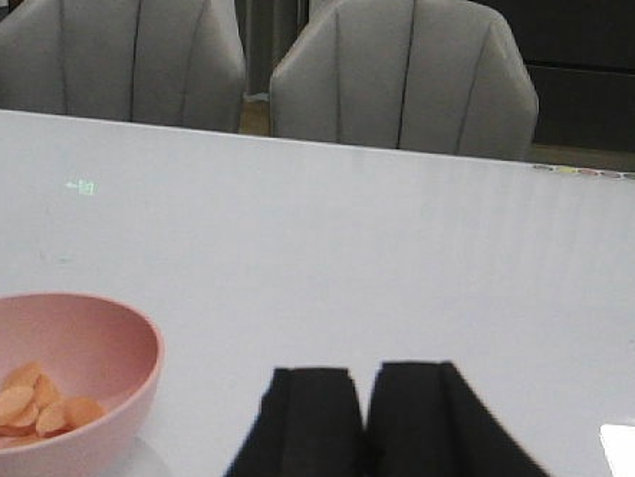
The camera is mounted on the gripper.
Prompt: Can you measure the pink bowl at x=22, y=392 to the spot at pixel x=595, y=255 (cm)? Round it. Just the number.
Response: 50

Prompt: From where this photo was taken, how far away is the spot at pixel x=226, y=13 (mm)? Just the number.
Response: 1334

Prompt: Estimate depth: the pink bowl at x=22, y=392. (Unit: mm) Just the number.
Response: 384

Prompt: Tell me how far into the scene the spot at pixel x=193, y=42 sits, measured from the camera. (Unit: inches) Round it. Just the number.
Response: 53

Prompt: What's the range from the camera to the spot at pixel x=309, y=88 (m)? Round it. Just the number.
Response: 1.26

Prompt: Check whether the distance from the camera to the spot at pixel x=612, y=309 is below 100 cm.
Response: Yes

